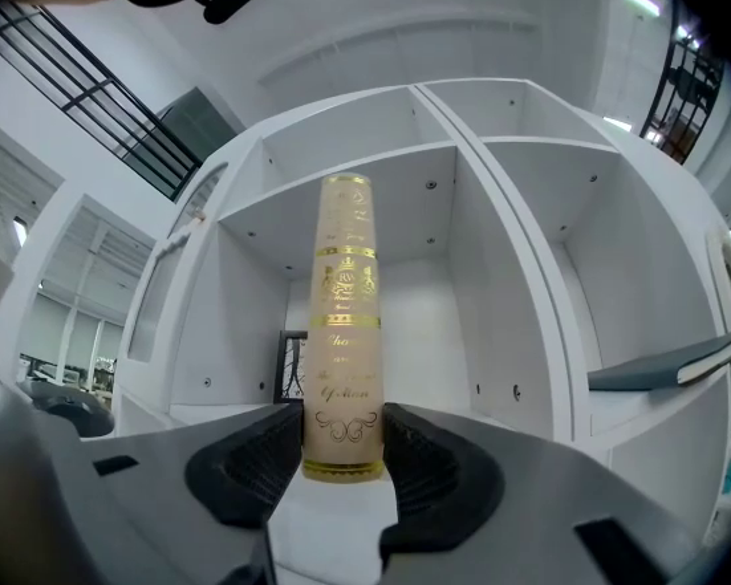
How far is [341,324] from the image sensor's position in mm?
103

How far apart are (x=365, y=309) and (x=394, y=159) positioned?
0.221 m

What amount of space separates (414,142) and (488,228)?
424mm

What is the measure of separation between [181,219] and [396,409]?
0.635 metres

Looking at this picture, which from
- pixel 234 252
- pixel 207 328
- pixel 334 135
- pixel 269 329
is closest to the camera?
pixel 207 328

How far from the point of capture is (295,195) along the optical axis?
0.273 meters

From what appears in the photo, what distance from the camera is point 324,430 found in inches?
3.45

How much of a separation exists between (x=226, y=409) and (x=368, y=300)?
0.285 meters

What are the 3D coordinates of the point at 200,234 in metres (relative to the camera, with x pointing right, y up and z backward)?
(-0.277, 0.105, -0.273)

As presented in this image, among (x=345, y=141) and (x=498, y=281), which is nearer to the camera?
(x=498, y=281)

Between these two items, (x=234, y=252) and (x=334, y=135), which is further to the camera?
(x=334, y=135)

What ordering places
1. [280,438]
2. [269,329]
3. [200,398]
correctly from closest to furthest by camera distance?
[280,438], [200,398], [269,329]

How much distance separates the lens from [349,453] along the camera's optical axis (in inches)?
3.30

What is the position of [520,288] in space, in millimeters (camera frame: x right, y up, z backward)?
(124, 5, -140)

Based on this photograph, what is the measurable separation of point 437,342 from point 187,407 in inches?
15.92

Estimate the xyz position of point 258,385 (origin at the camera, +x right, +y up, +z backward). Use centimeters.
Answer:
(-20.7, -18.0, -33.1)

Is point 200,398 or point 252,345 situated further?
point 252,345

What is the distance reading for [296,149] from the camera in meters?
0.465

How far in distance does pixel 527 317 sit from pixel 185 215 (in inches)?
27.34

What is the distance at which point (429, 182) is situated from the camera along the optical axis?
262 mm

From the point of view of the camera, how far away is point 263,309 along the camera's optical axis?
1.273 feet

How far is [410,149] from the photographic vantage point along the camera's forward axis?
0.742 feet

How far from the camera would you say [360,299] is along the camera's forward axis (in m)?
0.109
